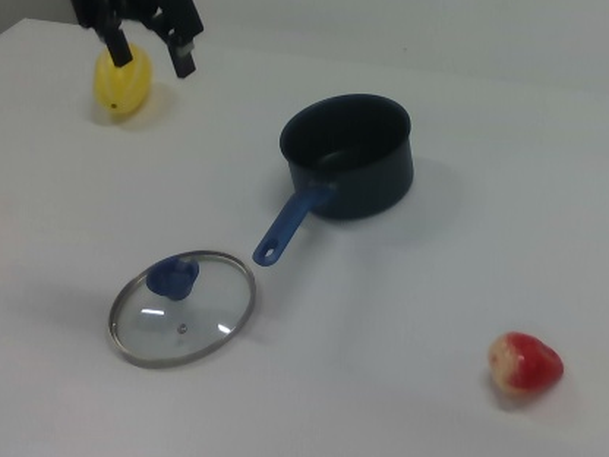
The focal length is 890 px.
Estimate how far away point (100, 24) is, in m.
0.911
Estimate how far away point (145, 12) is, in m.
0.861
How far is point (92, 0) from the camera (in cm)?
91.9
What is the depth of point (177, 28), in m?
0.849
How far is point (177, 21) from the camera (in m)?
0.844
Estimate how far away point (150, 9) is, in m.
0.865
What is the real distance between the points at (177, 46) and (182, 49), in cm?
0.6
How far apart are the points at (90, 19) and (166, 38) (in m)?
0.110
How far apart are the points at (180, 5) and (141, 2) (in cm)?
4.3
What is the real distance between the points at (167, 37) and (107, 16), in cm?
7.5
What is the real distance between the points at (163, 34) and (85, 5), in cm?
10.7
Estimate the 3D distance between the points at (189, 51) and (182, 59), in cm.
1.1
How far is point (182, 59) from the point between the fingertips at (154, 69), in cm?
5.9
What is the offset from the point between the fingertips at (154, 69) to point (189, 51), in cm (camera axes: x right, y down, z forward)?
4.5, -1.6, -4.0
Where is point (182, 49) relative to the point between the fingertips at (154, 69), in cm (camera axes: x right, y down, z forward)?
3.9, -1.8, -4.9
